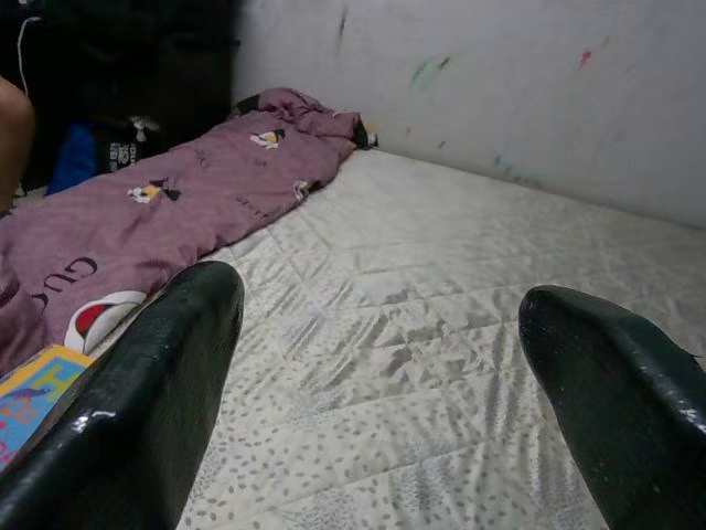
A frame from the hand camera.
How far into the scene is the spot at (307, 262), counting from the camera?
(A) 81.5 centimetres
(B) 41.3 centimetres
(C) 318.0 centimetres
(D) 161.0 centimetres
A

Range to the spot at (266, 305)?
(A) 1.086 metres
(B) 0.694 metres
B

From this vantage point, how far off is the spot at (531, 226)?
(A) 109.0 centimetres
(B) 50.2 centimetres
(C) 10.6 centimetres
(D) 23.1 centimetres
A

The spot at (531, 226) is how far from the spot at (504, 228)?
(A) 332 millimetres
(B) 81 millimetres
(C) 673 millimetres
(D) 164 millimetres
B

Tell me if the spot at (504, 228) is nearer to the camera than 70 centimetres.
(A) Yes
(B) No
B

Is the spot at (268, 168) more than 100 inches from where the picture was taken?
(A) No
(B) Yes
A

